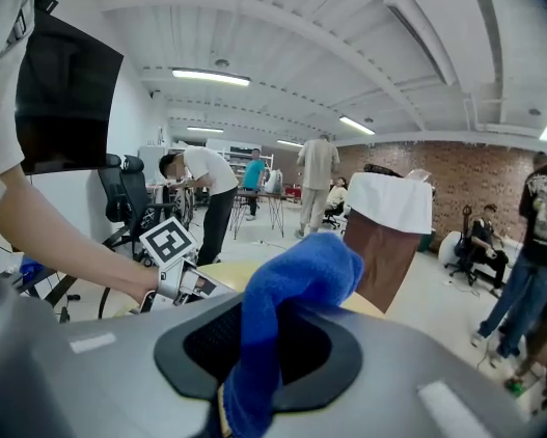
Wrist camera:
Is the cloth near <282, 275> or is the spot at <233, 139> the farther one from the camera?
spot at <233, 139>
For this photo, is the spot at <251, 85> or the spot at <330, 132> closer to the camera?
spot at <251, 85>
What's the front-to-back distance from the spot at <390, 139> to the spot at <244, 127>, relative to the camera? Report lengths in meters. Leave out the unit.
1.0
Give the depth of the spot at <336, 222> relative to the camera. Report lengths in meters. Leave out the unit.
3.9
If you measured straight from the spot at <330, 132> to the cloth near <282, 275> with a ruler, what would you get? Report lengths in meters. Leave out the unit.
5.7
